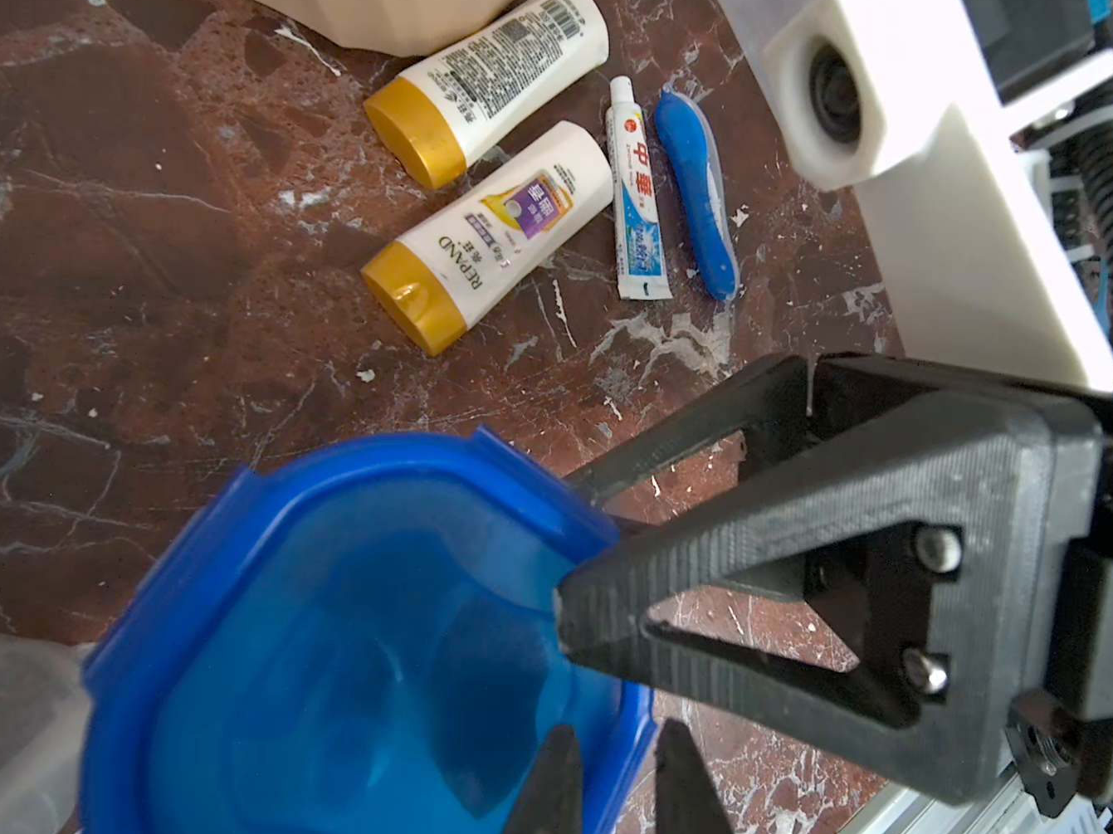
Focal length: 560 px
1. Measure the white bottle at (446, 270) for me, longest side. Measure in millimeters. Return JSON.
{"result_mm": 120}
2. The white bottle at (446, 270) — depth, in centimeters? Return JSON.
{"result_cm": 22.4}
